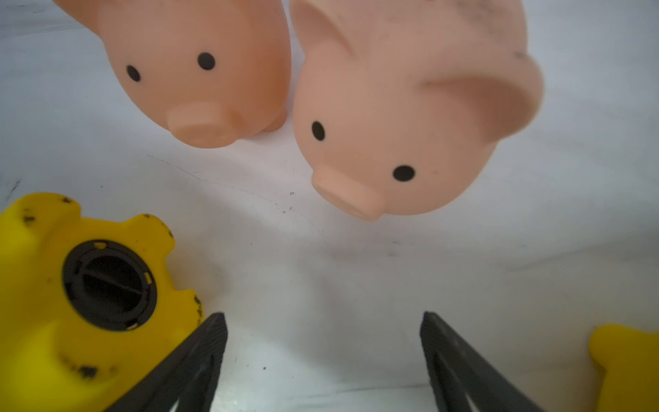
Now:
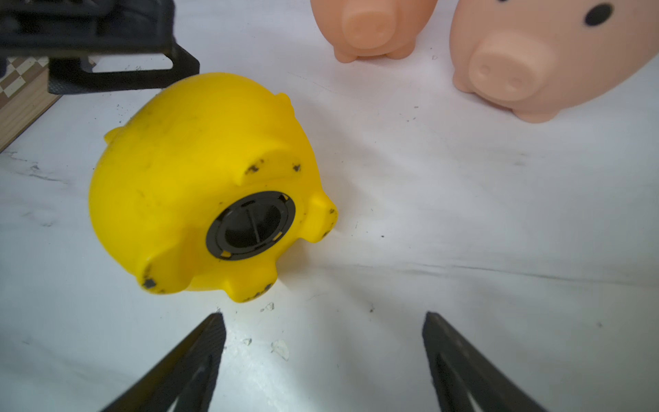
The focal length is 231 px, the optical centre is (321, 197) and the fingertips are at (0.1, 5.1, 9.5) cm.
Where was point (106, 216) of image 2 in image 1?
out of view
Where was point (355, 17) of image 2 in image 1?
[182, 128]
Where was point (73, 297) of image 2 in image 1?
out of view
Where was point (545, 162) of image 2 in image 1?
[415, 249]
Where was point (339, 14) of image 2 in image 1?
[164, 120]
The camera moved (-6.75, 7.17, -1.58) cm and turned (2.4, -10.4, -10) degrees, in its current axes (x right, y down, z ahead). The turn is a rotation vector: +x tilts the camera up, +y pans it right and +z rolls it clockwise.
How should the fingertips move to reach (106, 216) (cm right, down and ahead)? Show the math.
In image 1: out of view, so can't triangulate
Depth by eye ≈ 9.2 cm
Right of the camera = (x - centre x) * depth / focal length = (106 - 321) * 9.2 / 231 = -8.6 cm
Down from the camera = (y - centre y) * depth / focal length = (216 - 197) * 9.2 / 231 = 0.8 cm
Offset = (right, down, depth) - fingertips = (-8.6, 0.8, 9.2) - (0.1, 5.1, 9.5) = (-8.7, -4.3, -0.3) cm
Would the fingertips close on that exact spot? no
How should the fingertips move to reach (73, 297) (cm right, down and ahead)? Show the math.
In image 1: out of view, so can't triangulate
Depth by eye ≈ 19.0 cm
Right of the camera ≈ -20.4 cm
Down from the camera ≈ 7.7 cm
Offset = (right, down, depth) - fingertips = (-20.4, 7.7, 19.0) - (0.1, 5.1, 9.5) = (-20.5, 2.6, 9.5) cm
Would the fingertips close on that exact spot? no
